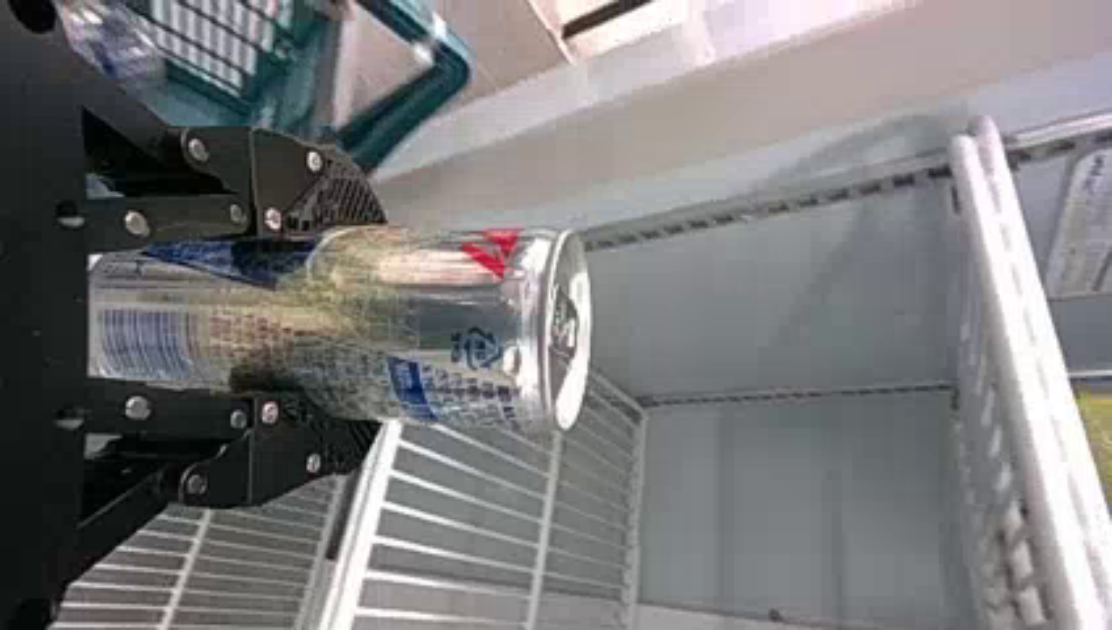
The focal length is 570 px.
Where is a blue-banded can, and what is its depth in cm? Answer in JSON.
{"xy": [418, 326], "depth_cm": 13.7}
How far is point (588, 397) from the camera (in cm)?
55.1
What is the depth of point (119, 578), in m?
0.573
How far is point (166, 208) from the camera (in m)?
0.110
